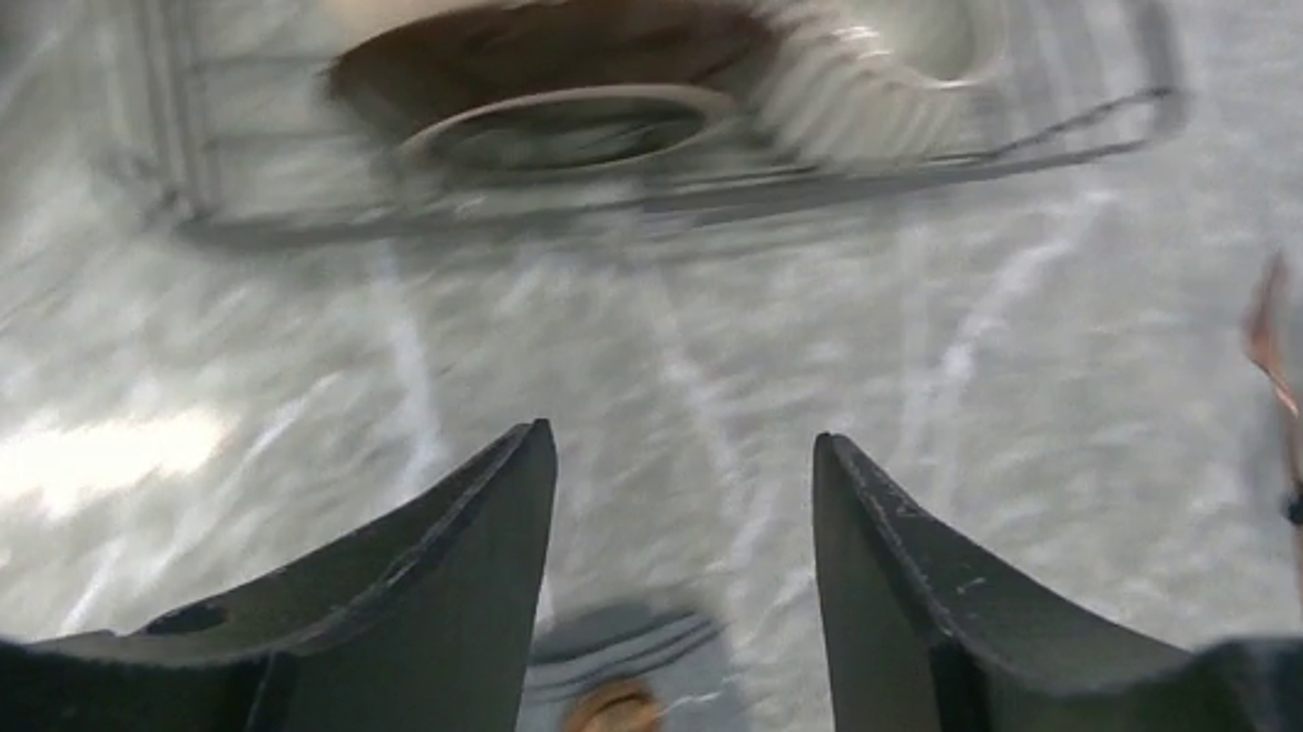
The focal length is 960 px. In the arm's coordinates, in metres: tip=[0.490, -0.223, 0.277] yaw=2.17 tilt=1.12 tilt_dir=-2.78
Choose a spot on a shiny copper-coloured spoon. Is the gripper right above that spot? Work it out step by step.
Shiny copper-coloured spoon: pixel (611, 728)
Spot straight below the gripper: (420, 487)
Offset right in the picture ≈ 0.069 m
Offset up in the picture ≈ -0.088 m
Picture right, in the arm's axes = (cos(yaw), sin(yaw)) = (cos(2.17), sin(2.17)) = (-0.564, 0.826)
Picture up, in the arm's axes = (-sin(yaw), cos(yaw)) = (-0.826, -0.564)
Move = offset right × picture right + offset up × picture up = 0.069 × (-0.564, 0.826) + (-0.088) × (-0.826, -0.564) = (0.034, 0.107) m
Target = tip + move = (0.490, -0.223) + (0.034, 0.107) = (0.524, -0.116) m
Length of the move = √(0.034² + 0.107²) = 0.112 m
Lined up (within 0.02 m)? 0.112 ≥ 0.02, so no
